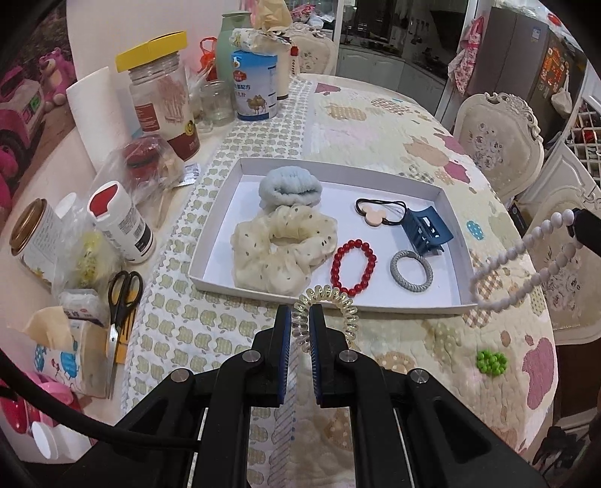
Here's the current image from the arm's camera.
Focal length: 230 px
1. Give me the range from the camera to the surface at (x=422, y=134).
0.499 m
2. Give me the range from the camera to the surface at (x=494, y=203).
0.374 m
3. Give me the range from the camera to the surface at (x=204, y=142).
0.420 m
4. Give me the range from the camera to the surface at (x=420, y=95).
2.004 m
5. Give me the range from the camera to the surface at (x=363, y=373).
0.069 m
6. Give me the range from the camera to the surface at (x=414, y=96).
2.128 m
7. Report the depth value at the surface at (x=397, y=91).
2.534 m
